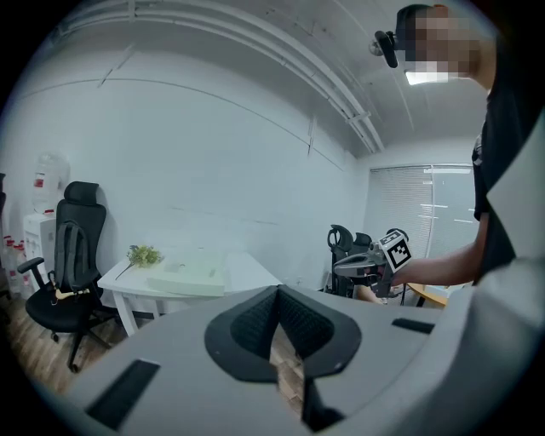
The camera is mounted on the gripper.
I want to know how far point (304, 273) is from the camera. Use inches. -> 65.7 inches
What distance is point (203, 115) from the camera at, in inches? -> 33.4 inches
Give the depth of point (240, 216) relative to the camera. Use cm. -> 114.1 centimeters
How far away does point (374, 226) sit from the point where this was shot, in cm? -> 188.5 centimeters
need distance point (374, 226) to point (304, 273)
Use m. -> 1.466 meters
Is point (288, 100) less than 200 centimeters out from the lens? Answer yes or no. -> yes
